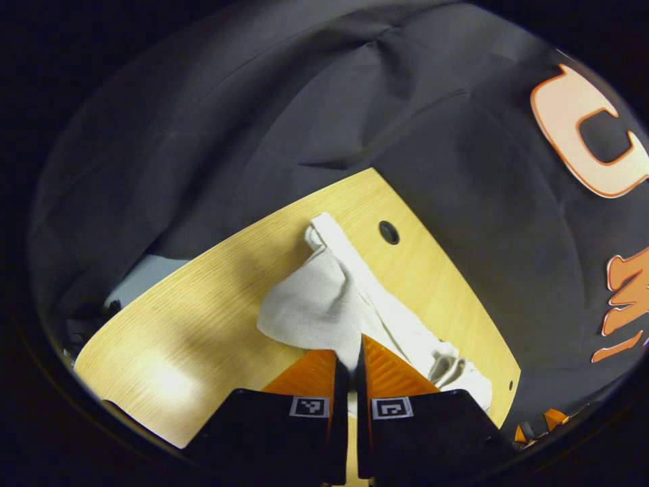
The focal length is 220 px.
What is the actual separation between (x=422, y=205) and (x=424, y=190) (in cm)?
4.6

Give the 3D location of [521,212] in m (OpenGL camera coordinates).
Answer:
(0.445, 0.084, -0.336)

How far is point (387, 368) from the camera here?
0.302ft

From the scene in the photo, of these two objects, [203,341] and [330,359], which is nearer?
[330,359]

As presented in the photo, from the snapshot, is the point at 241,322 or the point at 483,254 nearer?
the point at 241,322

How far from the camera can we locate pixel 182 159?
35.0 centimetres

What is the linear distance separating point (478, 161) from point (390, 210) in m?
0.26

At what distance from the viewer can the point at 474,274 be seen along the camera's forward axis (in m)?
0.48

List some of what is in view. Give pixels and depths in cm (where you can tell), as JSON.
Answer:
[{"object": "white trousers", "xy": [338, 305]}, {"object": "wooden counter", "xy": [189, 325], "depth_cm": 18.2}]

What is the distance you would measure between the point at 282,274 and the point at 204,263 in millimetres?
98

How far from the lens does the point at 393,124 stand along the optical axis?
404 millimetres

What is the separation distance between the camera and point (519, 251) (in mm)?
368

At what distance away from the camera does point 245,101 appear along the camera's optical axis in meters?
0.29

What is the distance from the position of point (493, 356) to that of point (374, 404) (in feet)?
2.15

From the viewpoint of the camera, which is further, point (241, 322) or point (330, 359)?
point (241, 322)

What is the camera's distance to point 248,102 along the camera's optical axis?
0.985ft

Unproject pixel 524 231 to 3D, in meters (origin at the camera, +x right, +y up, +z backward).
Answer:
(0.463, 0.035, -0.344)

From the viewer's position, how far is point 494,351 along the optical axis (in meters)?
0.41
